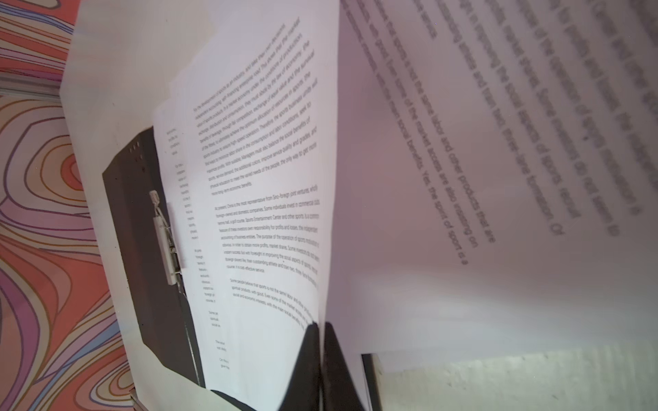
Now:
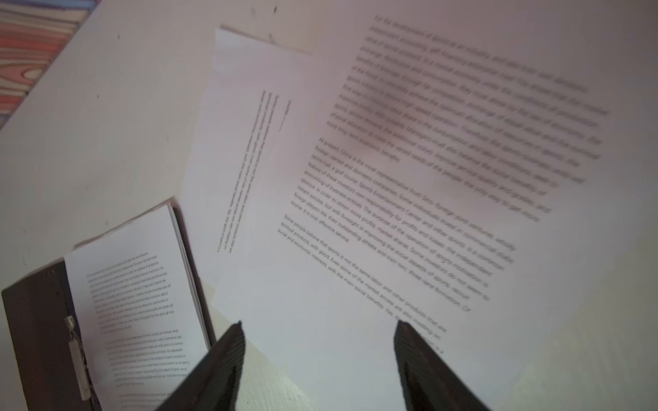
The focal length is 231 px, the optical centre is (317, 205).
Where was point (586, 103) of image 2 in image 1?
out of view
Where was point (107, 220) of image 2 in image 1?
[190, 56]
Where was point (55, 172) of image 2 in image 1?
[133, 10]
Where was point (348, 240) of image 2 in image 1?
out of view
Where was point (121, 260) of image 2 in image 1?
[208, 110]
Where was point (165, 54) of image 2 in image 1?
out of view
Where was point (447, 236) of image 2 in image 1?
out of view
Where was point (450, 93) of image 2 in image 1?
out of view
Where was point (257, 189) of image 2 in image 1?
out of view
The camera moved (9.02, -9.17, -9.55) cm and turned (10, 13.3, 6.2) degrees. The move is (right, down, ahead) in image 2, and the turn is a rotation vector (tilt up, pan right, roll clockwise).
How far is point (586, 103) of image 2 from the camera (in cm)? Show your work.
Same point in image 1: out of view, so can't triangulate
Depth ~ 12.0 cm
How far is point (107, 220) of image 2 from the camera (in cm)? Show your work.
Same point in image 1: (190, 56)
Lens distortion: small, but non-square pixels can throw off triangulation
Depth ~ 28.7 cm
